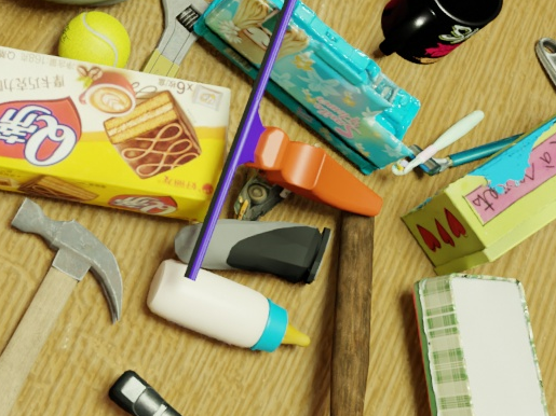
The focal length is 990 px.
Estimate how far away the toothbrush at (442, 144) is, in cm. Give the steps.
Edge pixels: (393, 173), (484, 112)
Physical size parallel to the image plane ≈ 10.8 cm
Size in pixels = √((484 - 393)² + (173 - 112)²) = 110 px
Depth = focal length · physical size / size in pixels = 990 · 10.8 / 110 = 97.2 cm
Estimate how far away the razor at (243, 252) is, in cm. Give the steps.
Edge pixels: (176, 235), (324, 257)
Physical size parallel to the image plane ≈ 13.0 cm
Size in pixels = √((324 - 176)² + (257 - 235)²) = 150 px
Depth = focal length · physical size / size in pixels = 990 · 13.0 / 150 = 85.8 cm
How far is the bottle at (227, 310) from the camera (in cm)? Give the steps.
Edge pixels: (151, 281), (308, 343)
Physical size parallel to the image plane ≈ 14.5 cm
Size in pixels = √((308 - 151)² + (343 - 281)²) = 169 px
Depth = focal length · physical size / size in pixels = 990 · 14.5 / 169 = 84.9 cm
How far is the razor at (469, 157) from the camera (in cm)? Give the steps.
Edge pixels: (417, 169), (520, 135)
Physical size parallel to the image plane ≈ 10.9 cm
Size in pixels = √((520 - 417)² + (169 - 135)²) = 108 px
Depth = focal length · physical size / size in pixels = 990 · 10.9 / 108 = 99.9 cm
